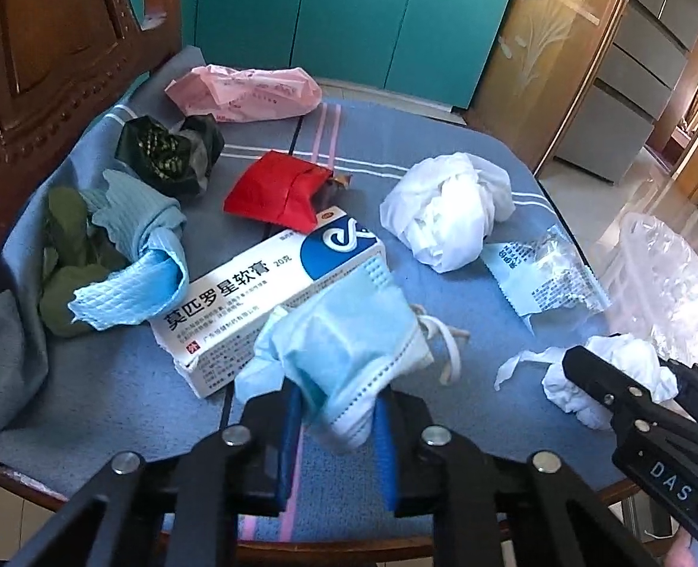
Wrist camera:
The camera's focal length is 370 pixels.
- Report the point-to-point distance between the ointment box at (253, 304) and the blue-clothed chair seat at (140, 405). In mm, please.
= 74
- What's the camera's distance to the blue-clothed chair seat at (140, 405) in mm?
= 143
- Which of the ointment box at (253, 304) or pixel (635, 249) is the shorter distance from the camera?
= ointment box at (253, 304)
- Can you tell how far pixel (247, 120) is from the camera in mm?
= 305
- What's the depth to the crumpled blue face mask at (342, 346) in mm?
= 105
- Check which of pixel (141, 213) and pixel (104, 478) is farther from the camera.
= pixel (141, 213)
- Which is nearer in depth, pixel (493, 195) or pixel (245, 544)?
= pixel (245, 544)
